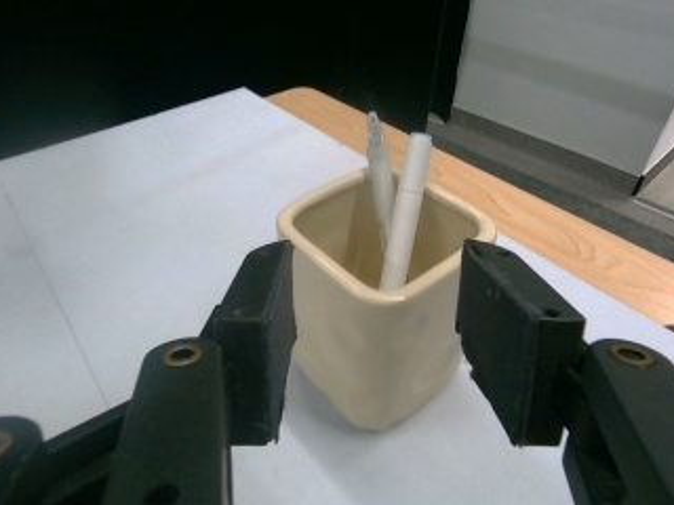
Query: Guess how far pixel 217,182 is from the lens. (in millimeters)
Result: roughly 431 millimeters
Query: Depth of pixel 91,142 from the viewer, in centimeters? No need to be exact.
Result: roughly 49 centimeters
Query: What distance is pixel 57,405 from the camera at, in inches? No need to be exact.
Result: roughly 10 inches
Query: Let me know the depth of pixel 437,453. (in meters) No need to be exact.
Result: roughly 0.23 meters
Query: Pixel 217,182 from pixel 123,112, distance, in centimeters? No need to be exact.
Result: roughly 70 centimeters
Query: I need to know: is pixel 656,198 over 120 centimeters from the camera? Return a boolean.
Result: true
